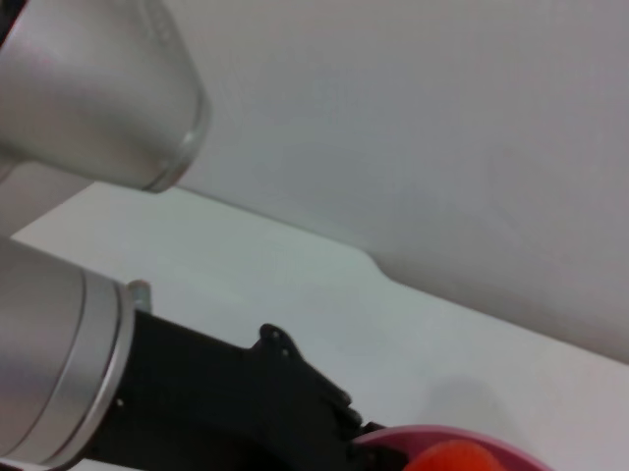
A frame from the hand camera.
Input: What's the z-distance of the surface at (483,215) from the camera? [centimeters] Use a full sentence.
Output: The depth of the surface at (483,215) is 44.8cm.
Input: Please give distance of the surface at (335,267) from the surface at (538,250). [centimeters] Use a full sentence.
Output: The actual distance between the surface at (335,267) and the surface at (538,250) is close to 19.1cm.
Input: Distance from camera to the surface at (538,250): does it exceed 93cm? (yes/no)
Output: no
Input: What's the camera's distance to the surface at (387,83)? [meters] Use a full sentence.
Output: The surface at (387,83) sits 0.426m from the camera.
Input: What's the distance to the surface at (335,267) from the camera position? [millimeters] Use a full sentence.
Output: The distance from the camera to the surface at (335,267) is 560mm.
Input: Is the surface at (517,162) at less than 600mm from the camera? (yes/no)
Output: yes
